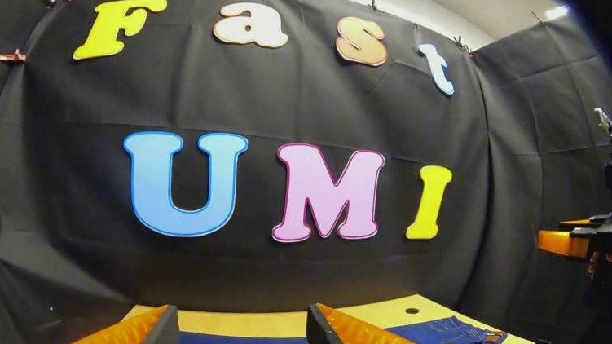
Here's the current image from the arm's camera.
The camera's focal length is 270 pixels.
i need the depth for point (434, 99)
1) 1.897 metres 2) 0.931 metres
2
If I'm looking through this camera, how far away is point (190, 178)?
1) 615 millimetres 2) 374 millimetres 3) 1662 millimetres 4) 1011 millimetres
1
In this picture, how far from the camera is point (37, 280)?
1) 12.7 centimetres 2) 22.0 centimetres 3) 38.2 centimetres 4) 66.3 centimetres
3
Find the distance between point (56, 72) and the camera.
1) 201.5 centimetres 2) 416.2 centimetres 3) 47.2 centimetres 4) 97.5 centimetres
3
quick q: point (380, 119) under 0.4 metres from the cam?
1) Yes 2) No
2
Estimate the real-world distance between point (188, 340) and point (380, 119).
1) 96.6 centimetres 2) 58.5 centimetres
1
